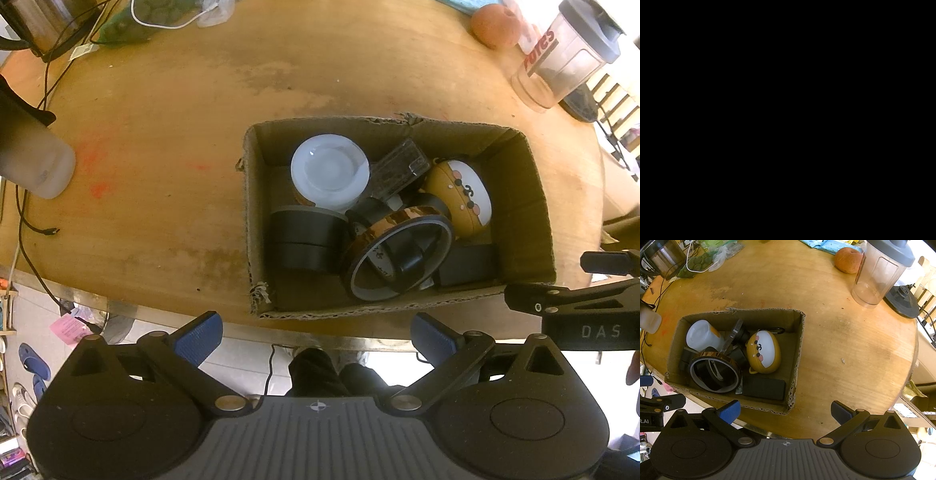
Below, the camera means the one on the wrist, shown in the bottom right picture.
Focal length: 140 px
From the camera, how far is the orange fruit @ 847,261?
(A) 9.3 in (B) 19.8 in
(A)
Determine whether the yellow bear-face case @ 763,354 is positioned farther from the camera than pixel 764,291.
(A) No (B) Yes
(A)
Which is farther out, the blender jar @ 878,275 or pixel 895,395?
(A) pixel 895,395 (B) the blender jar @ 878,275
(A)
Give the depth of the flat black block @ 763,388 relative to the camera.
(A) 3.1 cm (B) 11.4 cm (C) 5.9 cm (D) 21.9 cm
(D)
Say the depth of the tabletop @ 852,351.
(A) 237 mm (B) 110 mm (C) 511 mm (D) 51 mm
(A)
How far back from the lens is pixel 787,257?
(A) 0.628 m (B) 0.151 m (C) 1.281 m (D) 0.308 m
(D)
